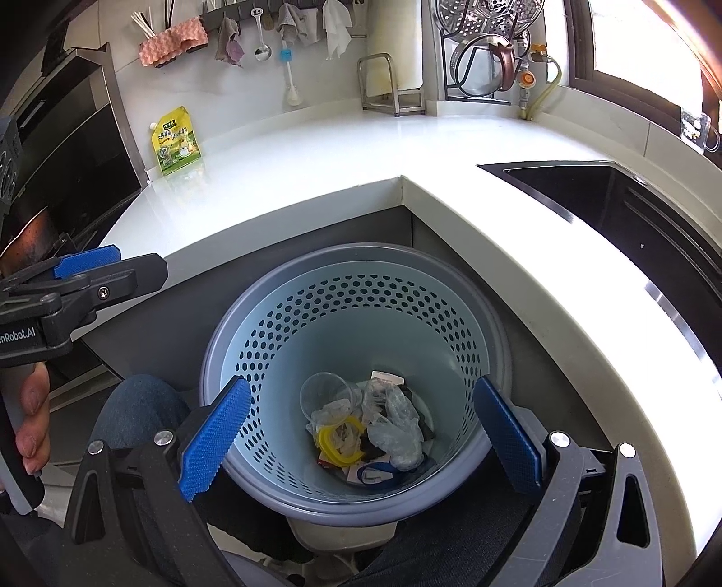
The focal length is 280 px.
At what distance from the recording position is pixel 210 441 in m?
0.07

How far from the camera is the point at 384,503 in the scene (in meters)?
0.14

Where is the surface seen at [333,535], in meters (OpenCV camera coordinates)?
(-0.044, 0.337, 0.307)

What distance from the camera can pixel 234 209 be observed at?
0.864 feet

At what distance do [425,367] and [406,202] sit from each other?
0.710ft

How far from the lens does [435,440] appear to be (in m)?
0.36

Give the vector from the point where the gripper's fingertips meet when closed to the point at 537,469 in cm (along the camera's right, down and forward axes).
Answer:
(4.7, 0.8, -7.3)

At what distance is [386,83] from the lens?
505 mm

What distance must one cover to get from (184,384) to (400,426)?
0.33m

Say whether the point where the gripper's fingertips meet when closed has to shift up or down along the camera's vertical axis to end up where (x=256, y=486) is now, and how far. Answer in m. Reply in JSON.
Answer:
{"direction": "down", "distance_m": 0.084}

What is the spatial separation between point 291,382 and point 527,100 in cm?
86.5

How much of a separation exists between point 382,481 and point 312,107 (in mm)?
877

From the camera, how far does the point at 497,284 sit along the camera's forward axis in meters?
0.19

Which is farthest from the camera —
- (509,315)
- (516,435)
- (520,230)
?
(509,315)

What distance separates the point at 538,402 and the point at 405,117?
2.018ft

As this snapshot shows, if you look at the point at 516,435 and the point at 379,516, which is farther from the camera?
the point at 379,516

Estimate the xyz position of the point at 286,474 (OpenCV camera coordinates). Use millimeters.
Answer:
(-70, 154, 216)

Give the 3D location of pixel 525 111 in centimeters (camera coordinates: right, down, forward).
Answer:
(45.0, -54.3, 52.1)

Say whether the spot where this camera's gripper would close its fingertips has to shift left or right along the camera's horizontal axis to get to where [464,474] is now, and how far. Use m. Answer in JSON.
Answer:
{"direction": "right", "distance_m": 0.061}

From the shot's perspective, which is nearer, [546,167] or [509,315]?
[509,315]

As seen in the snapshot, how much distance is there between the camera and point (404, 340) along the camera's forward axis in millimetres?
371

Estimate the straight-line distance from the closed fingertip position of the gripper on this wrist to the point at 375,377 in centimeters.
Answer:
32.2

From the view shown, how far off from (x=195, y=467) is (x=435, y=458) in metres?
0.35

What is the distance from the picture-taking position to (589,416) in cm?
12.7

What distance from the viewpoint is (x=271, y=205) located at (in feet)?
0.83

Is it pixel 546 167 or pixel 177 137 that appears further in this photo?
pixel 177 137

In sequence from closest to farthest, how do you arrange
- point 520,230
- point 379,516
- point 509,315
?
point 379,516
point 520,230
point 509,315
